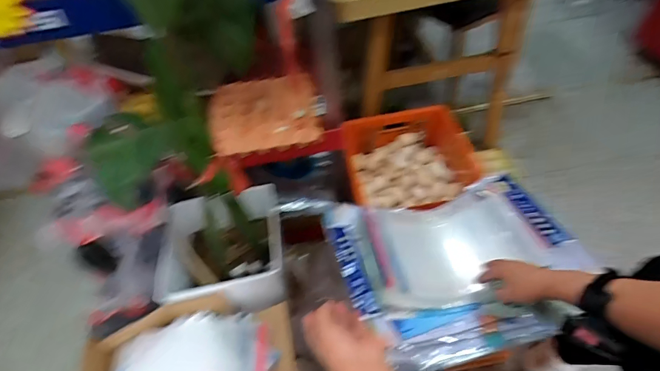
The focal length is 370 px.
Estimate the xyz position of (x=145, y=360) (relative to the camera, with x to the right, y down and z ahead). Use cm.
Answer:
(-37.4, 35.5, 76.1)

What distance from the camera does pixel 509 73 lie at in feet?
4.571

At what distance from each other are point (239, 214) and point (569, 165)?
1123mm

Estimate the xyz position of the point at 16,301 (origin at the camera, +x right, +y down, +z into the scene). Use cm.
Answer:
(-108.7, 40.2, 130.4)

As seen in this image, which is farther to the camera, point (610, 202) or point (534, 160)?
point (534, 160)

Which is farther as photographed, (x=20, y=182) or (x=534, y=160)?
(x=20, y=182)

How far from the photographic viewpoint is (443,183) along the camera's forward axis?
40.27 inches

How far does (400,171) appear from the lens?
3.439ft

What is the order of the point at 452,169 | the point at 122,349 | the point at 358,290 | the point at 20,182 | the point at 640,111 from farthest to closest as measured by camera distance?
the point at 20,182
the point at 640,111
the point at 452,169
the point at 122,349
the point at 358,290

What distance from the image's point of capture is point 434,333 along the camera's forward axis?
638 mm

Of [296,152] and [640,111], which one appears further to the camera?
[640,111]

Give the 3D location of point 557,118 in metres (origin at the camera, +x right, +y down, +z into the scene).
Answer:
(0.834, -0.245, 1.367)

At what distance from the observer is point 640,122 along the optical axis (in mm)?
1272

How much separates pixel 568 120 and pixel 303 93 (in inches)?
38.72

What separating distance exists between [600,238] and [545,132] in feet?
1.354

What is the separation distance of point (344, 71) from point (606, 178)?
0.995 m

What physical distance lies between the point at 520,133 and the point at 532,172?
0.173 metres

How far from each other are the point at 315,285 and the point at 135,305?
455 millimetres

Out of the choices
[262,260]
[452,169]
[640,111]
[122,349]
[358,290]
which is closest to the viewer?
[358,290]

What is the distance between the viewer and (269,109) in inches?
39.46

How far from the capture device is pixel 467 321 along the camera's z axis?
2.131 feet

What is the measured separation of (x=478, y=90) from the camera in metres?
1.479

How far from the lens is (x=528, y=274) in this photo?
56.7cm
